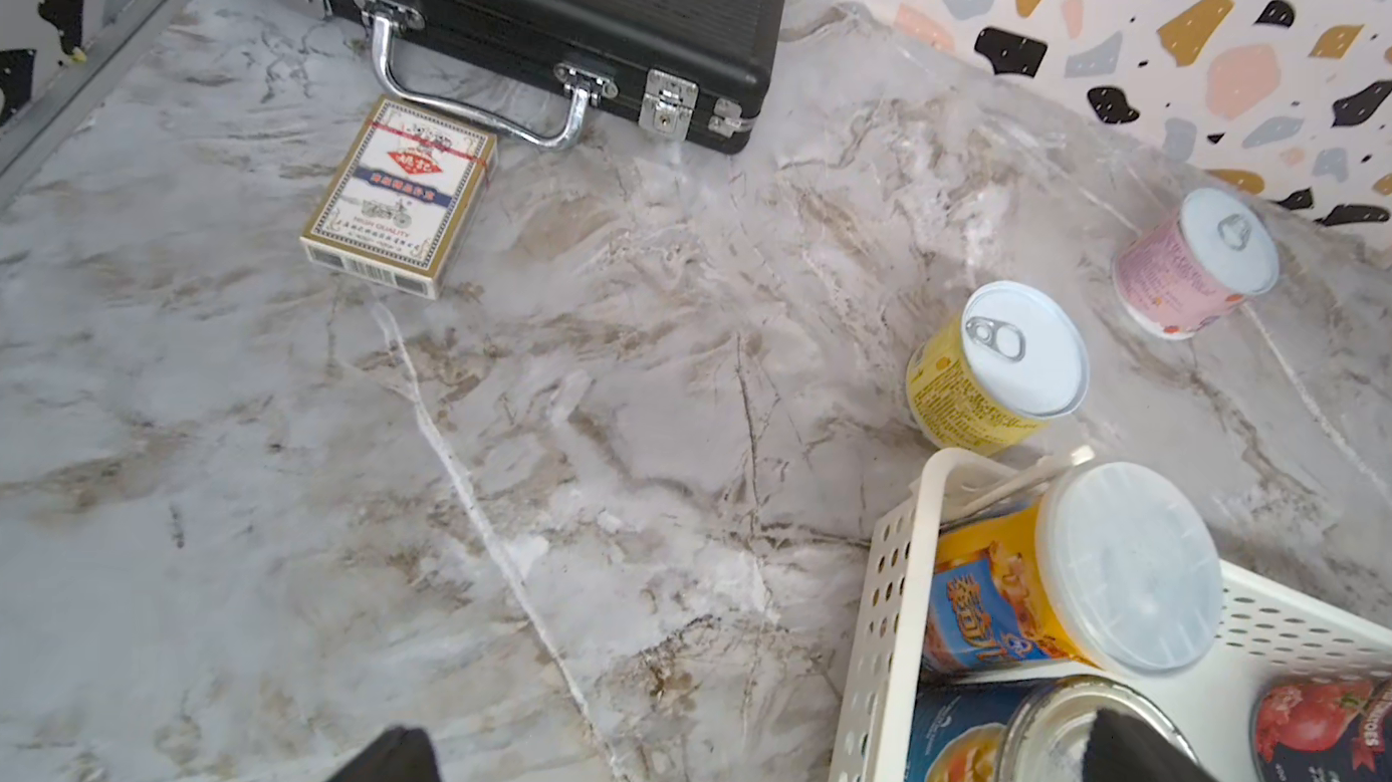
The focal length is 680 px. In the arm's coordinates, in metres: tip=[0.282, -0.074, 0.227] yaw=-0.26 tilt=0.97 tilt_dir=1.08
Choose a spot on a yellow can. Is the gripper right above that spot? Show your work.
Yellow can: pixel (998, 362)
Spot straight below the gripper: (598, 743)
Error right in the picture ≈ 0.176 m
Error up in the picture ≈ 0.159 m
Picture right, in the arm's axes = (cos(yaw), sin(yaw)) = (cos(-0.26), sin(-0.26)) = (0.966, -0.257)
Picture up, in the arm's axes = (-sin(yaw), cos(yaw)) = (0.257, 0.966)
Move = error right × picture right + error up × picture up = 0.176 × (0.966, -0.257) + 0.159 × (0.257, 0.966) = (0.211, 0.108) m
Target = tip + move = (0.282, -0.074) + (0.211, 0.108) = (0.493, 0.034) m
Length of the move = √(0.211² + 0.108²) = 0.237 m
Lined up (within 0.02 m)? 0.237 ≥ 0.02, so no
